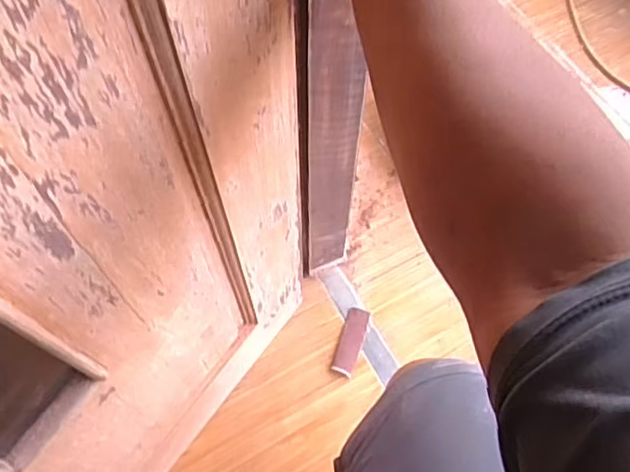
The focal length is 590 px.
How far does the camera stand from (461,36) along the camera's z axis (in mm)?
272

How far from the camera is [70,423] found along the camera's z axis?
17.78 inches

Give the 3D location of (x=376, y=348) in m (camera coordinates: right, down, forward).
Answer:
(0.088, 0.163, 0.862)

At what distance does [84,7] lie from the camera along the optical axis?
236mm

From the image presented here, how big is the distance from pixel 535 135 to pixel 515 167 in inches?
0.61

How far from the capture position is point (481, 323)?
10.47 inches

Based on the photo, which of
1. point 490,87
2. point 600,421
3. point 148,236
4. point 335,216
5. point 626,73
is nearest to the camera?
point 600,421

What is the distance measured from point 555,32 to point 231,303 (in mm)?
898

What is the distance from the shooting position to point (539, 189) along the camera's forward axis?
245 millimetres

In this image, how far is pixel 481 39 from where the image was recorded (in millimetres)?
271

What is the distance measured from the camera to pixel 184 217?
1.387ft

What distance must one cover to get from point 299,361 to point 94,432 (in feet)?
1.245

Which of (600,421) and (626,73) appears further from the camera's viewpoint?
(626,73)

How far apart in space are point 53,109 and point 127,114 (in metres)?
0.049

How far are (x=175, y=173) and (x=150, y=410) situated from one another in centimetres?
32.7

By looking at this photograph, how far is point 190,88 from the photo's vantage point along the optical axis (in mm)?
325

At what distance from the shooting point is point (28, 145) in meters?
0.253

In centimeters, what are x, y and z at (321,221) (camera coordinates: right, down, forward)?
(0.8, -1.9, 76.5)

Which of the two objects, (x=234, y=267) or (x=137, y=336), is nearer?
(x=137, y=336)

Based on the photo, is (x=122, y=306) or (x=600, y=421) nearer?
(x=600, y=421)

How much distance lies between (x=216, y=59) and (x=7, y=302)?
17.3 centimetres

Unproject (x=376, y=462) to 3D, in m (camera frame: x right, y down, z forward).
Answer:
(0.054, 0.201, 0.530)

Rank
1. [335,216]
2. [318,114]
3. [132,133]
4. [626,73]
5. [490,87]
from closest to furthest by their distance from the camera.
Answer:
[490,87]
[132,133]
[318,114]
[335,216]
[626,73]
